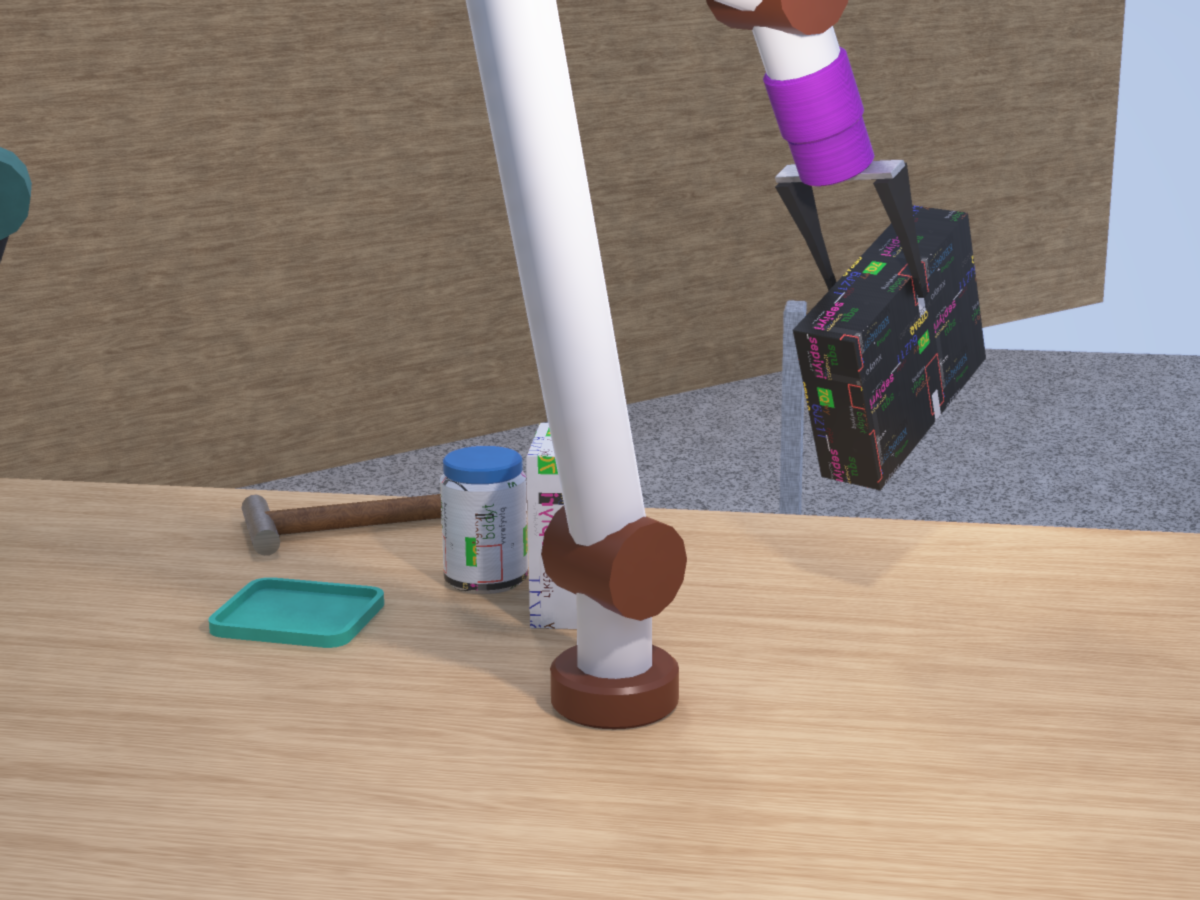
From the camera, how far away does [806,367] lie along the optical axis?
5.031ft

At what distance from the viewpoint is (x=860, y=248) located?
19.660 ft

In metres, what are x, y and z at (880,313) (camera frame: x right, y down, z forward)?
(0.227, -0.111, 1.511)

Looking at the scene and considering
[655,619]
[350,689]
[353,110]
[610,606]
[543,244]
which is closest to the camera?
[543,244]

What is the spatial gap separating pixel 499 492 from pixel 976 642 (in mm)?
441

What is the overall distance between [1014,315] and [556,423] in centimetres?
535.5

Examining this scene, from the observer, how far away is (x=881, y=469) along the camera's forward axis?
1.566 m

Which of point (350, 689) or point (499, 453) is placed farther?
point (499, 453)

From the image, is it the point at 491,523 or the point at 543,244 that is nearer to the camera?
the point at 543,244

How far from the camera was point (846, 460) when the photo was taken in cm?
157.3

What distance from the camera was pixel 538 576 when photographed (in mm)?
1623

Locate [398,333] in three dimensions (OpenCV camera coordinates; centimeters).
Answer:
(-54.5, -31.5, 504.3)

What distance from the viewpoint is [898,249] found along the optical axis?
62.23 inches

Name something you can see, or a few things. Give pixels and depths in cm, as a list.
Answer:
- box (890, 349): 153.7 cm
- tray (297, 612): 167.1 cm

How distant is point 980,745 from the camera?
1.416 m

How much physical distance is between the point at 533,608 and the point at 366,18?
340.7cm

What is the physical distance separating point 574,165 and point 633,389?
14.018 ft

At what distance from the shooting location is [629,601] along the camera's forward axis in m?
1.418
